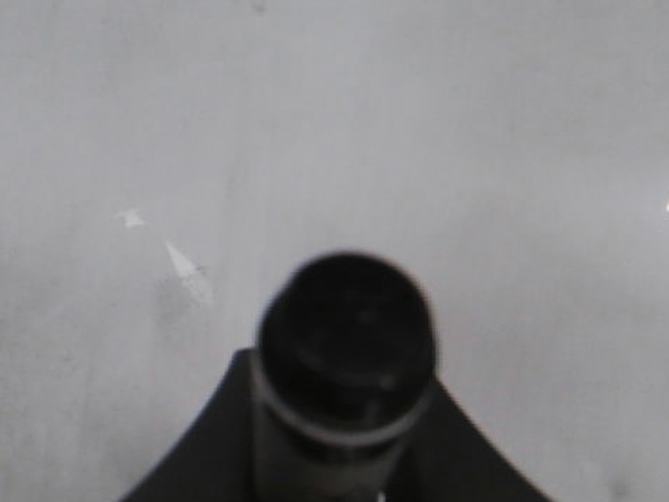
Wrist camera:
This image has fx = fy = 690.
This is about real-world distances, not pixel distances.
direct distance the point at column 597, row 2–the point at column 532, row 478:
5.1 in
direct distance the point at column 109, row 430–the point at column 180, row 30:
5.1 in
direct distance the point at column 488, row 332–the point at column 608, row 92:
2.9 in
the point at column 488, row 332 distance from lens:
7.1 in
